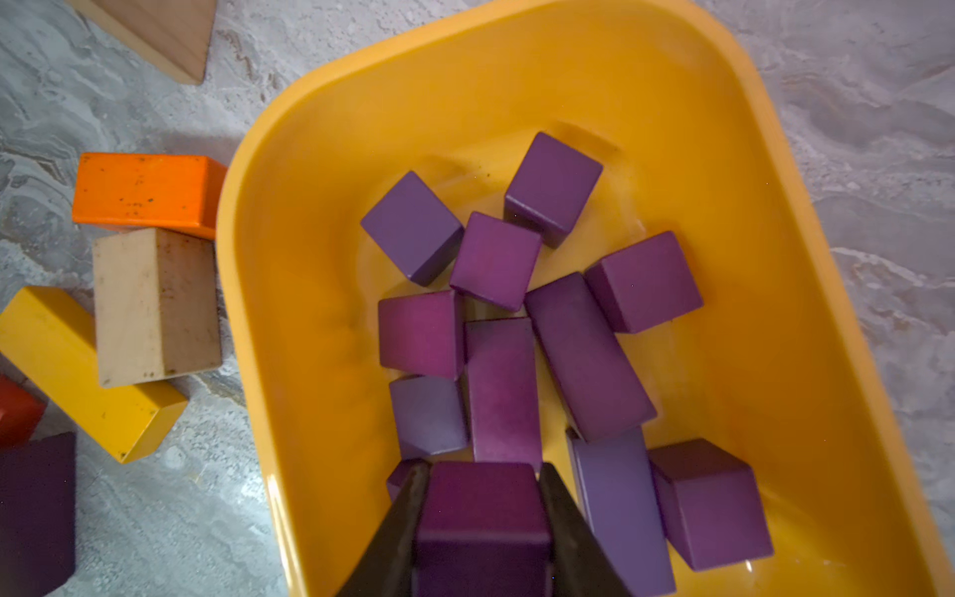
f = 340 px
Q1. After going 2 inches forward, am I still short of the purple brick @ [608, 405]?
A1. no

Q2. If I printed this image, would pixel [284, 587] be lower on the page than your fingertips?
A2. Yes.

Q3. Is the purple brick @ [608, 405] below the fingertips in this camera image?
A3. No.

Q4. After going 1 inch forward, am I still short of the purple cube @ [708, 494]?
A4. no

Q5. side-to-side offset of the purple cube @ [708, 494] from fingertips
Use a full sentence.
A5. Taken left-right from the claw, the purple cube @ [708, 494] is located 3.2 inches to the right.

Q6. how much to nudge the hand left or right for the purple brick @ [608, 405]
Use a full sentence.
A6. I need to move sideways to line up with the purple brick @ [608, 405], and the move is 1.9 inches to the right.

